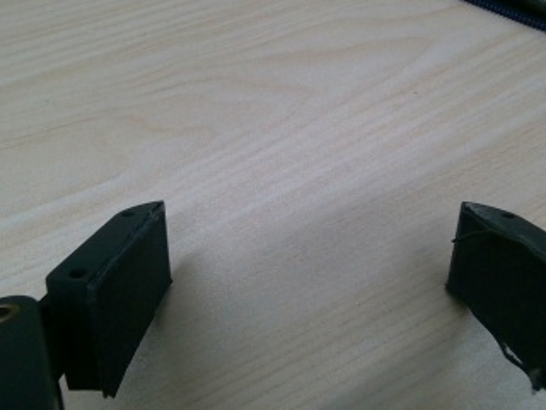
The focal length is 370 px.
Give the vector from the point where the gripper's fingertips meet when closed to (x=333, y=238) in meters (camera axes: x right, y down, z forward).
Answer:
(0.007, 0.002, -0.002)

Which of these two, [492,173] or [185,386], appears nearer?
[185,386]

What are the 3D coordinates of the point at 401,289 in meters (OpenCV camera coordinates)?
(0.036, 0.024, 0.104)

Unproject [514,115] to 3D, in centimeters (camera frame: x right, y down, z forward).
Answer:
(8.7, -3.2, 13.1)

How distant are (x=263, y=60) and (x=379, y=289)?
0.098 meters

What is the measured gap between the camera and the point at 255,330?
0.100 meters

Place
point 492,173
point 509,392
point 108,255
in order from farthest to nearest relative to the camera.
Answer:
point 492,173 > point 509,392 > point 108,255

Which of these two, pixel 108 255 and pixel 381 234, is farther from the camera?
pixel 381 234

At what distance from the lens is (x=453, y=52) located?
0.147 metres

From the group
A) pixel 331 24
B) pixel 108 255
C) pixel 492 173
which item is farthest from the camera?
pixel 331 24

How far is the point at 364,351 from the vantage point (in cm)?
9.6

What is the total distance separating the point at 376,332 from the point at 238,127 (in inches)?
3.18

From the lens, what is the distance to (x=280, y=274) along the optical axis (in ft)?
0.351

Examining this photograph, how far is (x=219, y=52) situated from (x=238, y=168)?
2.25 inches

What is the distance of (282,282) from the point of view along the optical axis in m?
0.106

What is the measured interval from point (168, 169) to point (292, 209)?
0.144 ft

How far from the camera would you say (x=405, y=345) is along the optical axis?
97mm

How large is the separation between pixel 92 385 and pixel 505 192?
12.3 cm

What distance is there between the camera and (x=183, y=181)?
122 mm

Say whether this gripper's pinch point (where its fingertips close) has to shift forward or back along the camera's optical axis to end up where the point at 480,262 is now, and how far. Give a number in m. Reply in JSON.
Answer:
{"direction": "back", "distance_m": 0.031}

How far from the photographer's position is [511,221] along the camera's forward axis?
0.079 metres

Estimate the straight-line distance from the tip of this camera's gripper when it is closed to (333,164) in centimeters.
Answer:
2.5

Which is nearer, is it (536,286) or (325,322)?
(536,286)

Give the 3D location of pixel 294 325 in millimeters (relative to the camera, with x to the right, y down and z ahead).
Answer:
(6, 33, 100)

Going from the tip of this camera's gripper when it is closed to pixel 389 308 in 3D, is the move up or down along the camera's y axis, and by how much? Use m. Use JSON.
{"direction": "down", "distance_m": 0.021}

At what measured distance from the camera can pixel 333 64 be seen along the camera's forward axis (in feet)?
0.476

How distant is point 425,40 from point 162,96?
108mm
